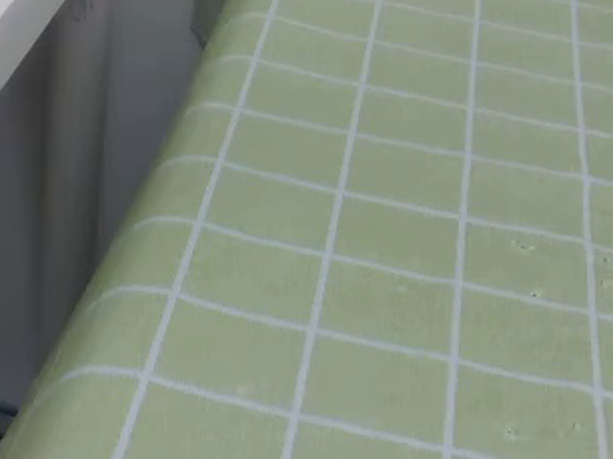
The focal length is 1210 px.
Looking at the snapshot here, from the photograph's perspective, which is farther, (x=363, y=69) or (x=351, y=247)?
(x=363, y=69)

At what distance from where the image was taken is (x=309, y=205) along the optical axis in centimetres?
45.6

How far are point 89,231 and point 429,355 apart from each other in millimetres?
558

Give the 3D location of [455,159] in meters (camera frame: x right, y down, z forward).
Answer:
(0.061, -0.029, 0.497)

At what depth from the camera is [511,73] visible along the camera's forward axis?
561mm

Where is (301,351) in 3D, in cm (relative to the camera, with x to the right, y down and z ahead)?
(-0.2, 4.0, 39.3)

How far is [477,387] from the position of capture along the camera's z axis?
1.296 feet

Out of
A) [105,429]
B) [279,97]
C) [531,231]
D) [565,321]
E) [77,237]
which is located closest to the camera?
[105,429]

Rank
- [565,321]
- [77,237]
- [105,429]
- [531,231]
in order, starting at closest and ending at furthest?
[105,429] < [565,321] < [531,231] < [77,237]

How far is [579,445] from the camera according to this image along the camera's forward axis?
382 millimetres

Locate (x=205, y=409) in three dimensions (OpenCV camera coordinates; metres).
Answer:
(-0.031, 0.055, 0.367)

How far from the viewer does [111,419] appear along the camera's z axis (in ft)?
1.17

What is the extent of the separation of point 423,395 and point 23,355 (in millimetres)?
746

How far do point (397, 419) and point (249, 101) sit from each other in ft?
0.59

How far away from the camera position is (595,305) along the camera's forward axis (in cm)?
43.8

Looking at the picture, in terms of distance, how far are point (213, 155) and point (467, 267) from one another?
10.8 centimetres

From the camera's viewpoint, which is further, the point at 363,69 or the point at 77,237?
the point at 77,237

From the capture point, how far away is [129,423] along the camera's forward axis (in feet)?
1.17

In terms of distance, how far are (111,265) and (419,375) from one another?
11.5cm

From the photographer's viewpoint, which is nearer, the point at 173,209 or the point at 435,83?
the point at 173,209

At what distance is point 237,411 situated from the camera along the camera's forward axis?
1.208 feet

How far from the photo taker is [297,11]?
57.5 cm

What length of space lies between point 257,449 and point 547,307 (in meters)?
0.13
